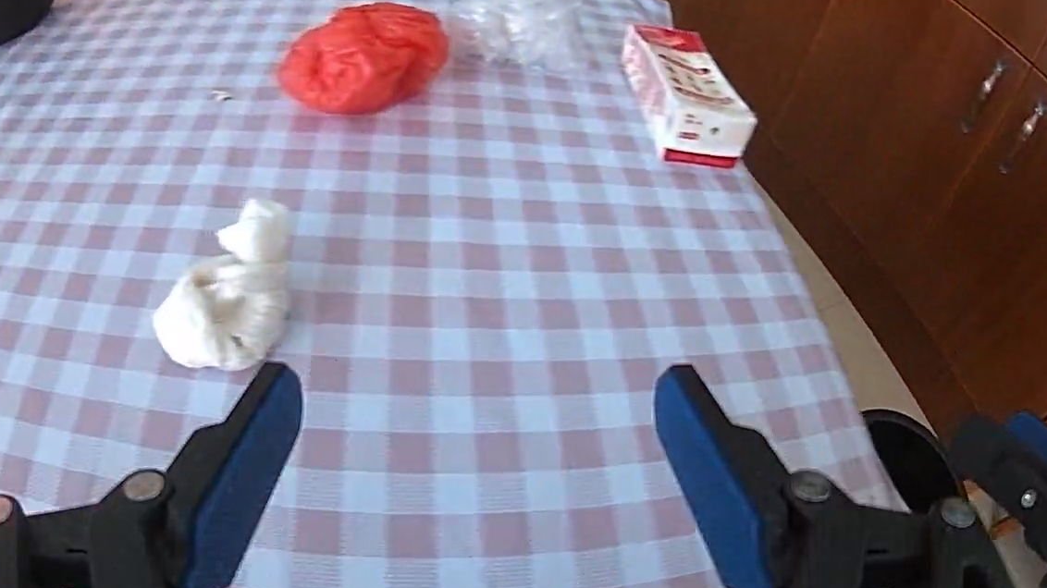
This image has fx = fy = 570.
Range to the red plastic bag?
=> Close to 10.6 inches.
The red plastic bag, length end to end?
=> About 3.6 inches, I think.
